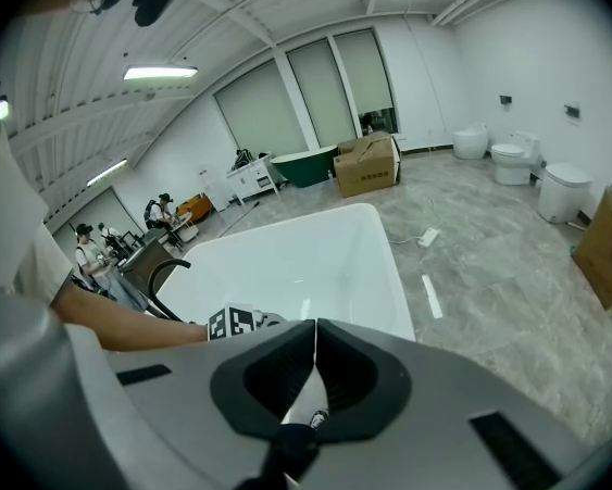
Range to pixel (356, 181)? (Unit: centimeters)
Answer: 202.1 cm
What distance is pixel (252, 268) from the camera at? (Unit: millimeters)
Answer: 1228 mm
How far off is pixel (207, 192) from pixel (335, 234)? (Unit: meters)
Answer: 4.258 m
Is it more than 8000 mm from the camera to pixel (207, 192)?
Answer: No
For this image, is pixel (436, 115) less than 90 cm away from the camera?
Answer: No
